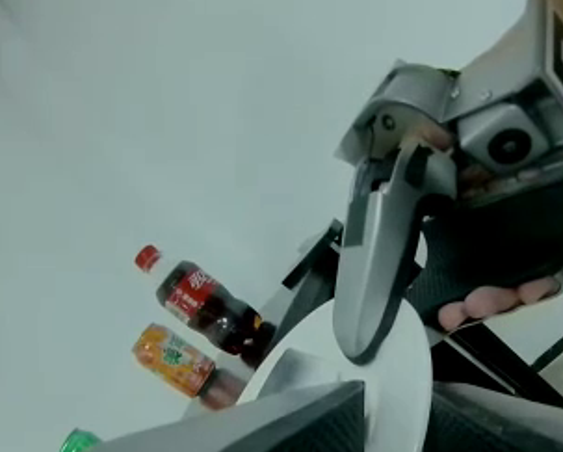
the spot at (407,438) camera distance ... 0.079 m
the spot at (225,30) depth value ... 0.662 m
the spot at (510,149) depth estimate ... 0.086 m
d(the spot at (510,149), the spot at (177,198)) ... 0.791 m
